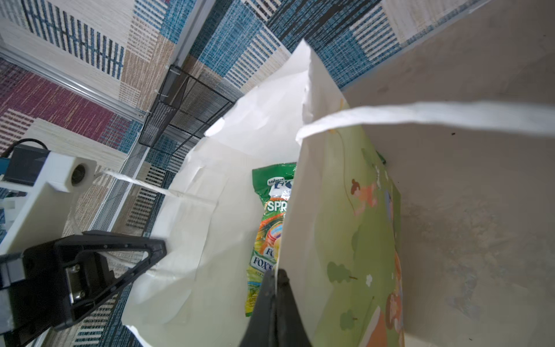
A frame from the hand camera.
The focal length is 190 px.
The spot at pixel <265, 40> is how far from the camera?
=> 51.2 cm
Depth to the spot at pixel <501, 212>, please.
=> 24.9 cm
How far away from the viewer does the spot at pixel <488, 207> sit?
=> 26.0 cm
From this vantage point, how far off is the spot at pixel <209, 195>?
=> 23.6 cm
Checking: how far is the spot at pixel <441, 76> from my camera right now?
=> 36.5 cm
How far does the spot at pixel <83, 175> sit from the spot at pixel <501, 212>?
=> 49.3 cm
